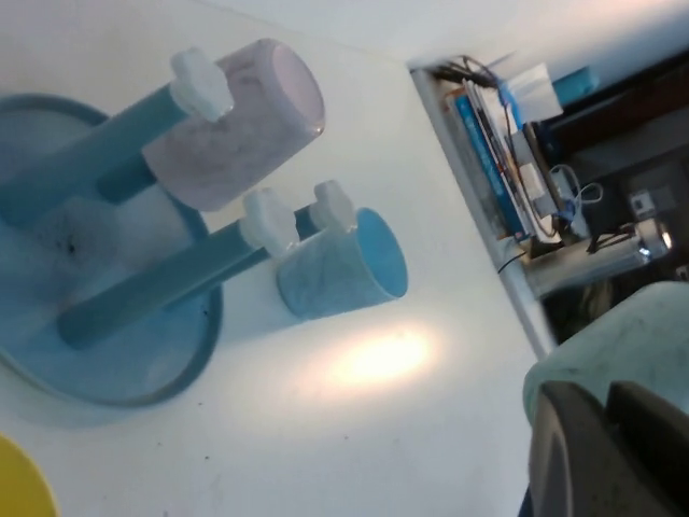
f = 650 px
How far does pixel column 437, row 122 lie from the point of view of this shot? 1202 mm
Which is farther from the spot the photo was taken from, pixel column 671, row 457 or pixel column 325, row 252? Pixel column 325, row 252
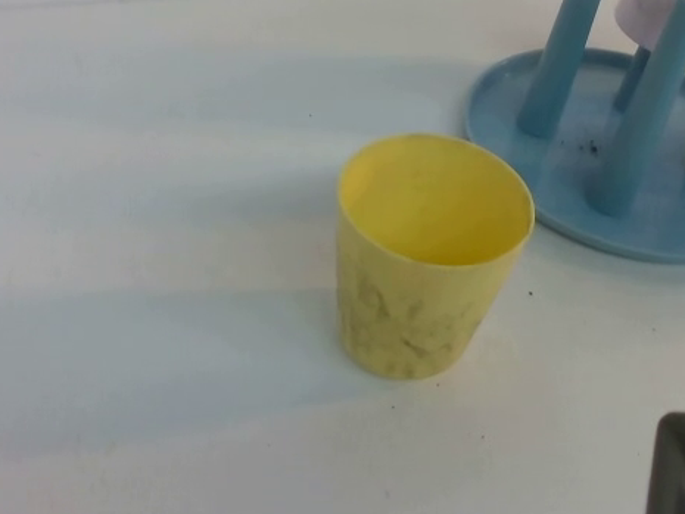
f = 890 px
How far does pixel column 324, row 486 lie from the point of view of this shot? 359 mm
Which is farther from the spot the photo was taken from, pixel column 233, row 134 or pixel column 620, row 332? Pixel column 233, row 134
